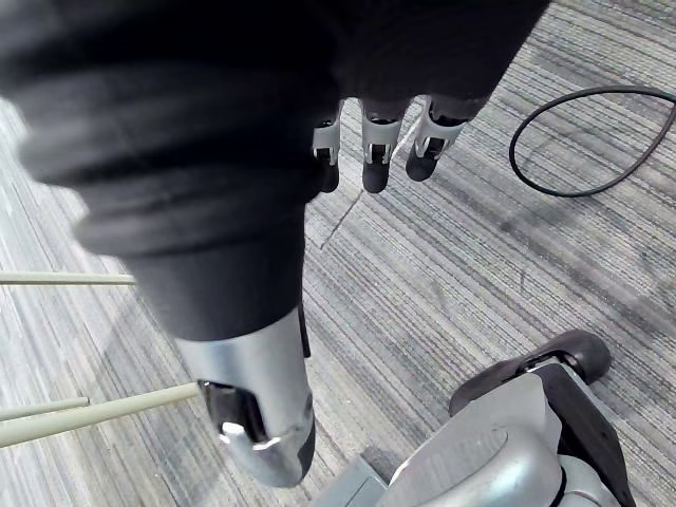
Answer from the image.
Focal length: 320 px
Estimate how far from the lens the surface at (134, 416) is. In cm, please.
75.8

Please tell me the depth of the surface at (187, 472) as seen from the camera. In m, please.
0.660

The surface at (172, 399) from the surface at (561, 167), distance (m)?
0.652

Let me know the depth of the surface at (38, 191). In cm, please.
106.8

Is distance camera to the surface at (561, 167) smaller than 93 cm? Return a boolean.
true

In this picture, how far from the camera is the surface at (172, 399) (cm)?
51.1

